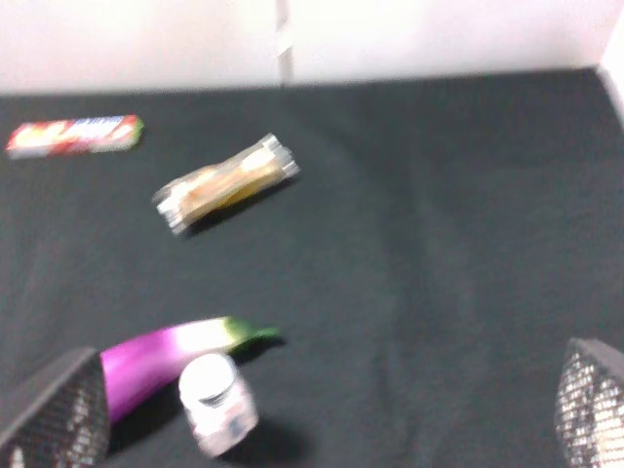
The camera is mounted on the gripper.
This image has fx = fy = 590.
lateral and vertical fingertip move to the bottle	6cm left; 17cm down
the bottle depth estimate	37cm
